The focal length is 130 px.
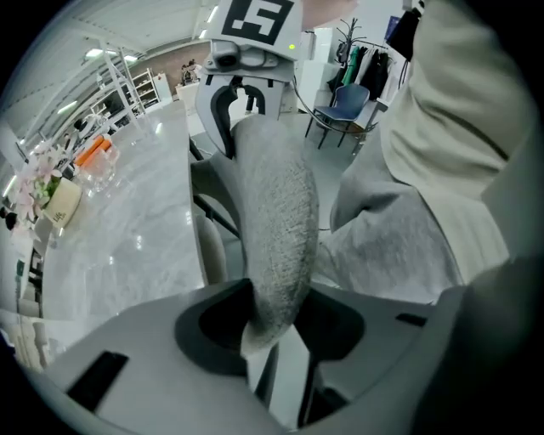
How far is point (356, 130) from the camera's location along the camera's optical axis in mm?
1837

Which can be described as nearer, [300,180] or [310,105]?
[300,180]

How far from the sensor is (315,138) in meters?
1.618

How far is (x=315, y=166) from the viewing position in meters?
1.317

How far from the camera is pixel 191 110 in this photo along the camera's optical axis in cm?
279.9

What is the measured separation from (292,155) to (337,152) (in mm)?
1808

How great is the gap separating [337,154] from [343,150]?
18.4cm

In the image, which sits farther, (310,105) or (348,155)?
(310,105)

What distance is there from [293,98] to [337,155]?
2097mm

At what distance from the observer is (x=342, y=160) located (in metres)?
1.417

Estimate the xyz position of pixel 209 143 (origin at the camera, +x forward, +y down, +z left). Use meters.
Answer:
(1.462, -0.980, 0.811)

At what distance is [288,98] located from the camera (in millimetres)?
2397

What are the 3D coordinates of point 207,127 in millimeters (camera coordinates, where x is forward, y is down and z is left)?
(131, -112, 78)

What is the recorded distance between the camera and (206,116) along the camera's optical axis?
12.4 cm

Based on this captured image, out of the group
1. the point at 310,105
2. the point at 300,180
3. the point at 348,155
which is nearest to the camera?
the point at 300,180

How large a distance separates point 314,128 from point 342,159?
795 mm

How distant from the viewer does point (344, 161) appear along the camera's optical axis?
55.37 inches
